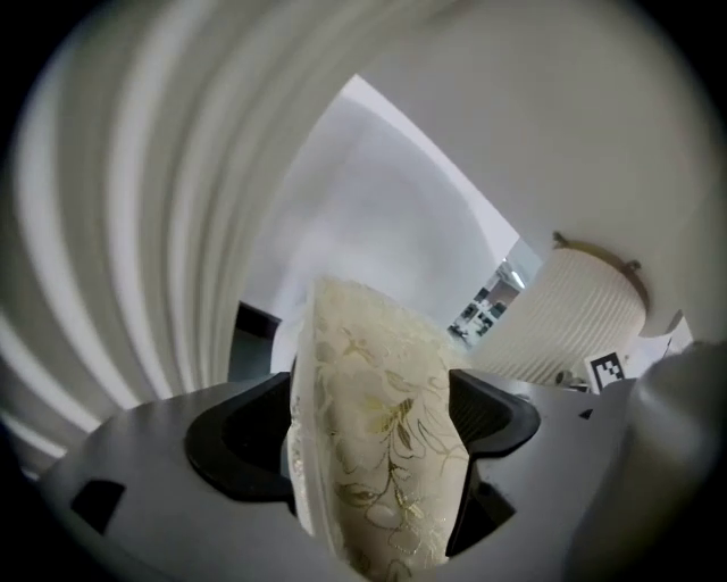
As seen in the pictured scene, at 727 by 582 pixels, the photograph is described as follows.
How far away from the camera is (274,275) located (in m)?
0.50

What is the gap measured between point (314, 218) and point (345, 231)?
8.9cm

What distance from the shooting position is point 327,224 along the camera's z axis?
1.396 feet

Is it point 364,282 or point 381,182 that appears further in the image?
point 364,282

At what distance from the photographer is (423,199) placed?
0.41 metres

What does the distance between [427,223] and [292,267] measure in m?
0.41

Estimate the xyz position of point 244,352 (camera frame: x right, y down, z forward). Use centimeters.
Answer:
(-40.3, 20.8, 47.1)

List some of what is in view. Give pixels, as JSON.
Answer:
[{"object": "cream floral cushion", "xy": [374, 387]}]

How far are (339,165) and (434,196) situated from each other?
0.26 m

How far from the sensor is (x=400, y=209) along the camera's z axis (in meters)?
0.42

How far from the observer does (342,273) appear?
50.3cm

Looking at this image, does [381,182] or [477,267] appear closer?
[381,182]

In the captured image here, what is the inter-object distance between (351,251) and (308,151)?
0.27m

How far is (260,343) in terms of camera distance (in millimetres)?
540

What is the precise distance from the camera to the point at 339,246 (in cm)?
46.2

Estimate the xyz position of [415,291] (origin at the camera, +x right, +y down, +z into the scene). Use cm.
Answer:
(15.2, 0.8, 55.1)

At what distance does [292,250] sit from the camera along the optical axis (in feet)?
1.52
